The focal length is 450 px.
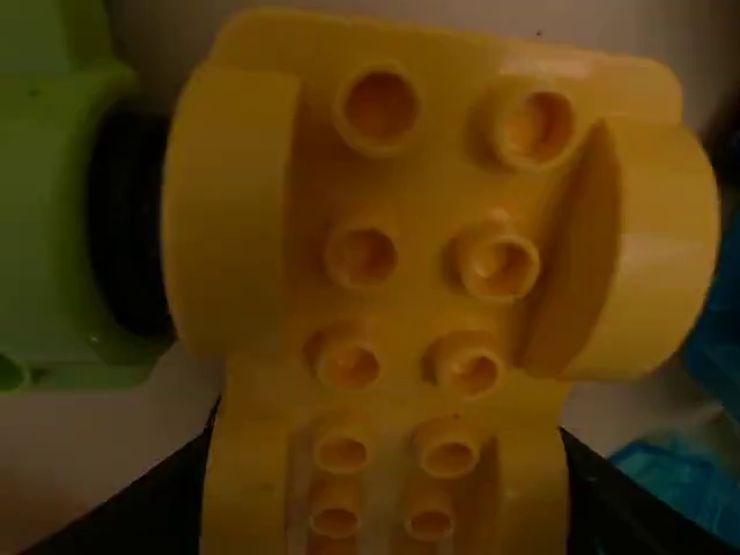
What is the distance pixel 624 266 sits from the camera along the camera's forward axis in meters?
0.05

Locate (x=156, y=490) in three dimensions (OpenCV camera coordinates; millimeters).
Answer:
(-32, 30, 65)

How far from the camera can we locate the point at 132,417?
0.10 m

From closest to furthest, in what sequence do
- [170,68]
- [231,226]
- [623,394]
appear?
[231,226]
[170,68]
[623,394]

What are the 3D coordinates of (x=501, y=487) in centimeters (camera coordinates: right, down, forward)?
(1.8, 3.1, 6.7)

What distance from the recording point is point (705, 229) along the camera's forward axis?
1.90 inches

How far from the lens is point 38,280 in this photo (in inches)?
1.97

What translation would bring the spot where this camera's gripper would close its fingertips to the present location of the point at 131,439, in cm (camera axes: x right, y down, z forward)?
(-5.9, 0.3, 1.0)

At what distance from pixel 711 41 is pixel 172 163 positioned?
0.08 m

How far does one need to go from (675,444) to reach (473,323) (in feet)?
0.26

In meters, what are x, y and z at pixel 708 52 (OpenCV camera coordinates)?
(0.050, -0.035, 0.068)

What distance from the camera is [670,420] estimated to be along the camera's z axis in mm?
105

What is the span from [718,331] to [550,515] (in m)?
0.05

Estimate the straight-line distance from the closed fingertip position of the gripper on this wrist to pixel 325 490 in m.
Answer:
0.03

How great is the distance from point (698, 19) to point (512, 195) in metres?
0.04

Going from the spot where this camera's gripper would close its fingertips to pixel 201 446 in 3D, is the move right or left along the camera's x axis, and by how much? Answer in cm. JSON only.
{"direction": "left", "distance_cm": 3.1}

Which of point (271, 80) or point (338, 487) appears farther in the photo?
point (338, 487)

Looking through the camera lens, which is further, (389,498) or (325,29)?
(389,498)

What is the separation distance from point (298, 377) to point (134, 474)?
0.08 meters

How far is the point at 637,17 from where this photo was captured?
6.5 centimetres

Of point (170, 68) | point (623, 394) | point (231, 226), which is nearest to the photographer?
point (231, 226)

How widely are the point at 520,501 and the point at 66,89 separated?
0.08 m

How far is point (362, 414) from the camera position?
0.220ft

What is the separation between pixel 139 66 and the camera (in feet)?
0.21

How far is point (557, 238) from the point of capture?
56 mm
